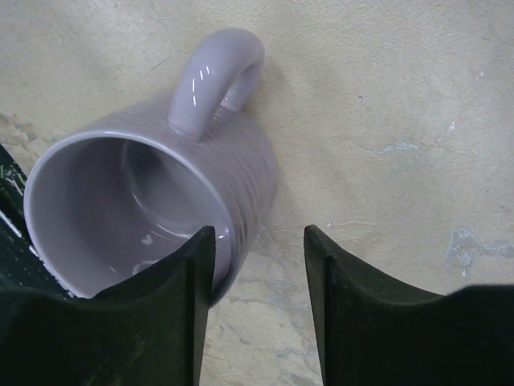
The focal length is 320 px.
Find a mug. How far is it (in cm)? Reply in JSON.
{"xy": [120, 192], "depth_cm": 18.7}
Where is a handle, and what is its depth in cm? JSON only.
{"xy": [222, 71], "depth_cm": 10.9}
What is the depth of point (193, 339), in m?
0.10
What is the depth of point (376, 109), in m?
0.17
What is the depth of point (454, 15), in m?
0.15
